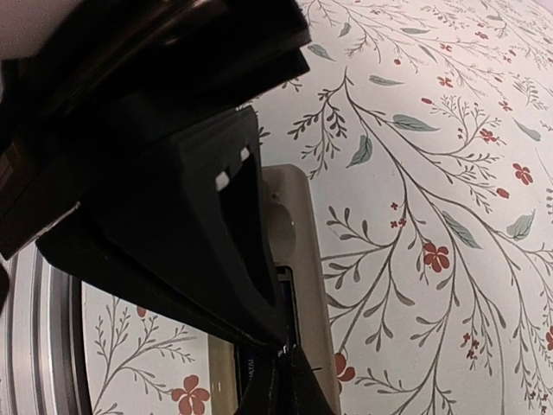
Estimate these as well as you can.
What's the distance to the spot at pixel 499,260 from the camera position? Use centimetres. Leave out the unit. 12.2
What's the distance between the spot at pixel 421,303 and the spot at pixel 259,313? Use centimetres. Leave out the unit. 8.4
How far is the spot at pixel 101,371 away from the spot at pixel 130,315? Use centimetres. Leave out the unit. 3.5
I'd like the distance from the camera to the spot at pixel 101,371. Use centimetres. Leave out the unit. 11.3
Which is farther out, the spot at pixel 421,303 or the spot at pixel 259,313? spot at pixel 421,303
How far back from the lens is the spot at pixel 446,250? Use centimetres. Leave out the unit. 12.9
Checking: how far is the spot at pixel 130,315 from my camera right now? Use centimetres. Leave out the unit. 12.8
